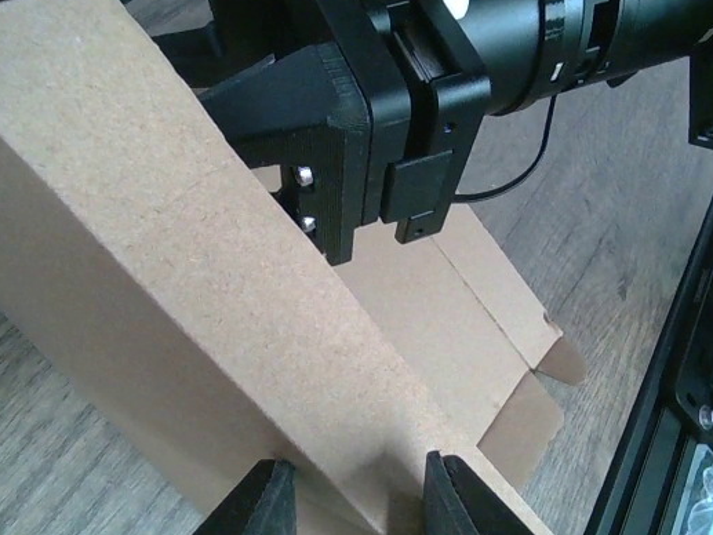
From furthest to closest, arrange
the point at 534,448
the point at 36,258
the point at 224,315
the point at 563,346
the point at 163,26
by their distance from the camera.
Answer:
the point at 563,346
the point at 534,448
the point at 163,26
the point at 36,258
the point at 224,315

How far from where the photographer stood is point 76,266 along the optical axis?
3.63 inches

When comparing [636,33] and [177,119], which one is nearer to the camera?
[177,119]

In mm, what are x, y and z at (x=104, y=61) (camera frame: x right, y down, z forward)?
(-39, -32, 84)

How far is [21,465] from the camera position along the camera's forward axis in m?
0.17

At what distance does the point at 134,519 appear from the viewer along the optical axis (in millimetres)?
181

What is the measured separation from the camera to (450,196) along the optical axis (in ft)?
0.46

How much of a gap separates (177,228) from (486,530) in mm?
60

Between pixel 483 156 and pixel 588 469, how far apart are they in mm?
185

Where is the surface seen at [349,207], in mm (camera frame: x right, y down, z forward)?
(-2, -14, 128)

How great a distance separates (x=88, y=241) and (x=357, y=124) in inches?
2.06

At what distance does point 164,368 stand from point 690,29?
0.551 feet

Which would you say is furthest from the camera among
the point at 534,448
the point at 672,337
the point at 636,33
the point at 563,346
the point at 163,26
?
the point at 672,337

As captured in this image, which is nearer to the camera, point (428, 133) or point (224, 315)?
point (224, 315)

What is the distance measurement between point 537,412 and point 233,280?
9.58 inches

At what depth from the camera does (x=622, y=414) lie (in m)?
0.32

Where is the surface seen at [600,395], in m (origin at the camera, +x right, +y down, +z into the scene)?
(0.144, 0.075, 0.315)

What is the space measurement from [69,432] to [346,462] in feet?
0.44

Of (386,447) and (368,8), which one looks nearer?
(386,447)

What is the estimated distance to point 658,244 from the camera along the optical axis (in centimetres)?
37.9

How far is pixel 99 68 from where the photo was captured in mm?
84

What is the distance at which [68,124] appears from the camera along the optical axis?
0.08 meters

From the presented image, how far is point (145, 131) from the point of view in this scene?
0.09 metres
